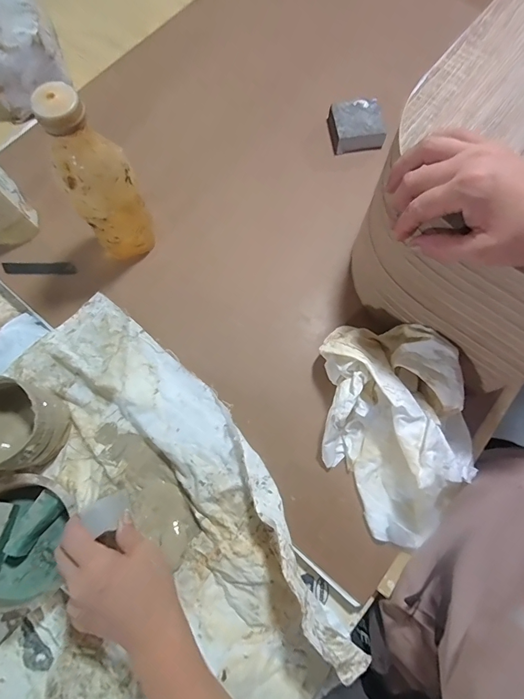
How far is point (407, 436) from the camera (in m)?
0.354
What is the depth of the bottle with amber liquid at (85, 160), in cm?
41.0
